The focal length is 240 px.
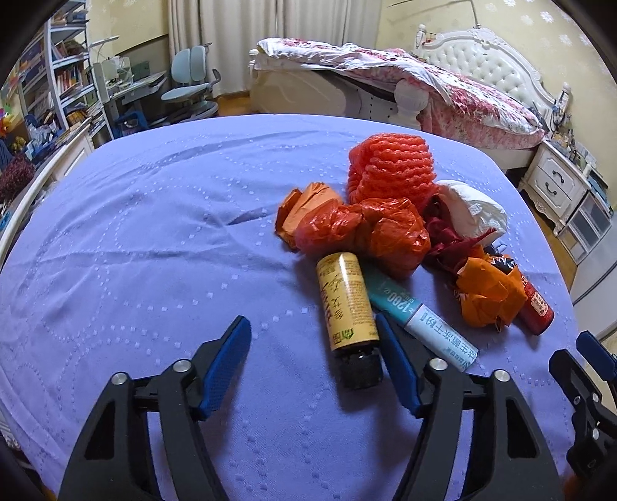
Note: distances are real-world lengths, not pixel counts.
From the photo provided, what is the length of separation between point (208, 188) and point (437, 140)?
31.1 centimetres

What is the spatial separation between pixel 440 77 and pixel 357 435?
110.2 cm

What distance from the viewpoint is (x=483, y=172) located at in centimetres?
23.5

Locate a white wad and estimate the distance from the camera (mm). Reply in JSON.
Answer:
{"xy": [474, 211], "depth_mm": 126}

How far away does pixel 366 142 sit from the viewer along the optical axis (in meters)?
0.141

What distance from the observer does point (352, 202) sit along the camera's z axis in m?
0.159

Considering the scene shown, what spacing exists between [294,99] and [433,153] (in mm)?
1155

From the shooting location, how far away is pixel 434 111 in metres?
0.501

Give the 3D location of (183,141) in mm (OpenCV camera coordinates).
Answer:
(-172, -161, 259)

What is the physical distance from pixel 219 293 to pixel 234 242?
3.8 cm

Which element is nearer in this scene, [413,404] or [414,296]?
[413,404]

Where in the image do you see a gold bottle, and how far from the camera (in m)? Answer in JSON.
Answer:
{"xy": [344, 304], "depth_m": 0.107}

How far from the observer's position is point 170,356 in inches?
4.17

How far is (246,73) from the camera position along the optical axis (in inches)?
76.72

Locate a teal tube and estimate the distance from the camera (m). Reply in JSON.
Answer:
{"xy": [420, 312], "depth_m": 0.115}

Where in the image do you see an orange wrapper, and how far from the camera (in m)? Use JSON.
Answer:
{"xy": [490, 293], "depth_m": 0.096}

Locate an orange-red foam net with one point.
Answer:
(389,169)

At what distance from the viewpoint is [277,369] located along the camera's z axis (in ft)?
0.354

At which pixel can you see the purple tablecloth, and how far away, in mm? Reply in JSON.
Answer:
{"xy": [154, 239], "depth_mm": 155}

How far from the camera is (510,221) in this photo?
0.182 metres

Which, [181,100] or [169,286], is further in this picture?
[181,100]

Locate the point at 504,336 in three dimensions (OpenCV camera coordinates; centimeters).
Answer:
(13.1, 5.2, 11.3)
